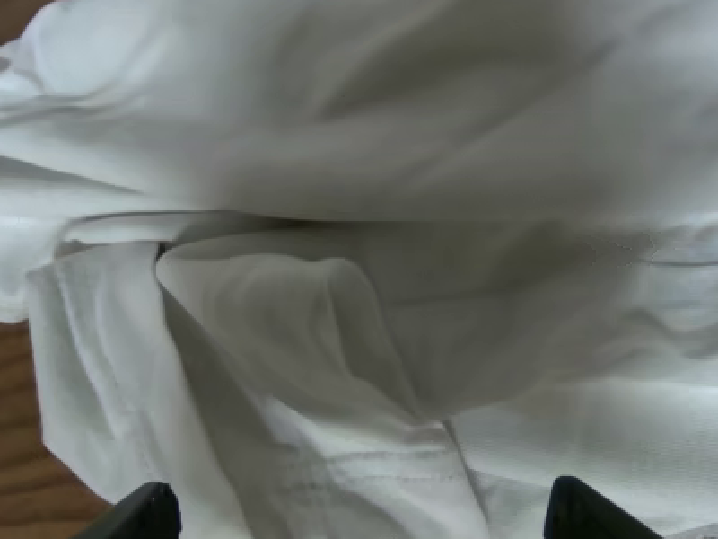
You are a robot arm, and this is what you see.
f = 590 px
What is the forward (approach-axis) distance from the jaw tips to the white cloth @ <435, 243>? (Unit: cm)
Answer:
5.0 centimeters
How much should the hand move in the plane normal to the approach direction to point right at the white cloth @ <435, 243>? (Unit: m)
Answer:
Right 0.020 meters, up 0.028 meters
